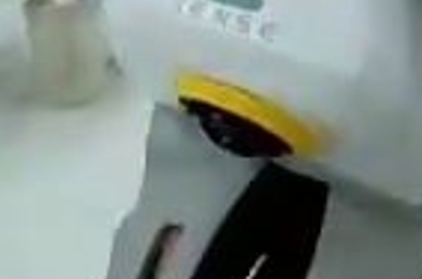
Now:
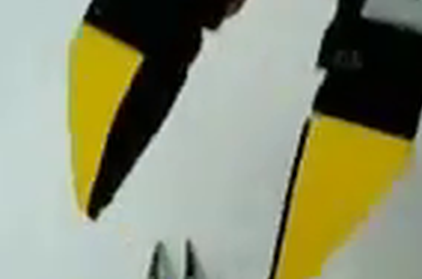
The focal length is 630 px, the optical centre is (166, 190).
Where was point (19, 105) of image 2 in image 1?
out of view
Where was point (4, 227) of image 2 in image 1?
out of view
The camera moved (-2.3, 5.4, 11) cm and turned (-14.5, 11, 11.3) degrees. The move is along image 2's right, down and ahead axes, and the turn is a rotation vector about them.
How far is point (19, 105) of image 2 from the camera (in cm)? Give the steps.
In image 1: out of view, so can't triangulate
Estimated depth ≈ 28.3 cm
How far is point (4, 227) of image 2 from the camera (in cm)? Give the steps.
In image 1: out of view, so can't triangulate
Estimated depth ≈ 23.5 cm
